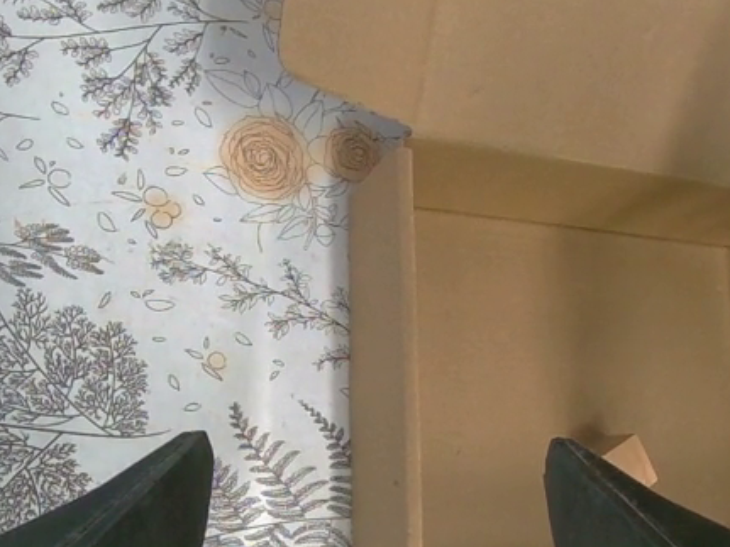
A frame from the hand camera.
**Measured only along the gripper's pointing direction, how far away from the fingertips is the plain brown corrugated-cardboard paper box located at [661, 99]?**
Something like 20.3 cm.

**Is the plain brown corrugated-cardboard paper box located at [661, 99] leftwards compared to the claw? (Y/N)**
N

